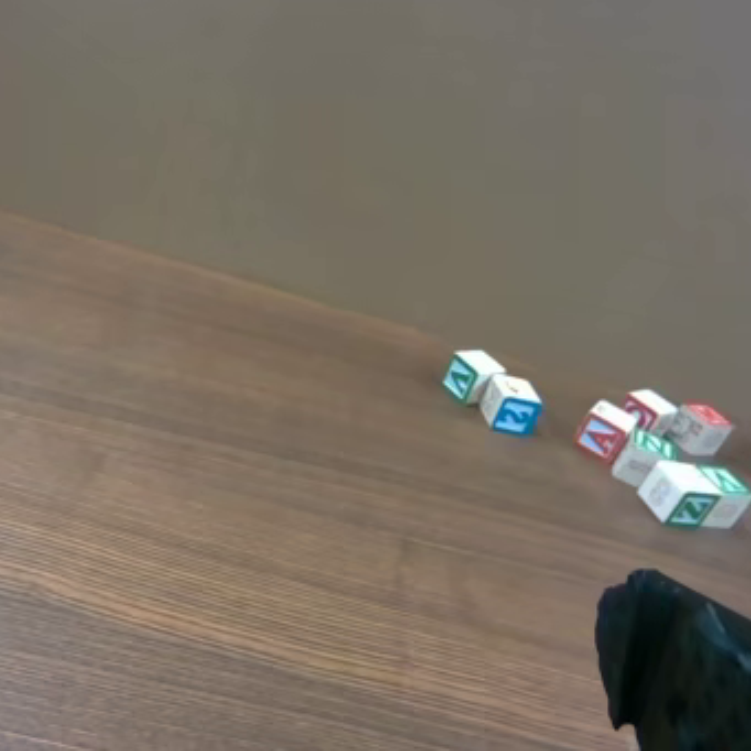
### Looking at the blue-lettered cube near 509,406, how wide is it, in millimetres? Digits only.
41

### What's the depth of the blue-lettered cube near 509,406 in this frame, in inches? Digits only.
20.0

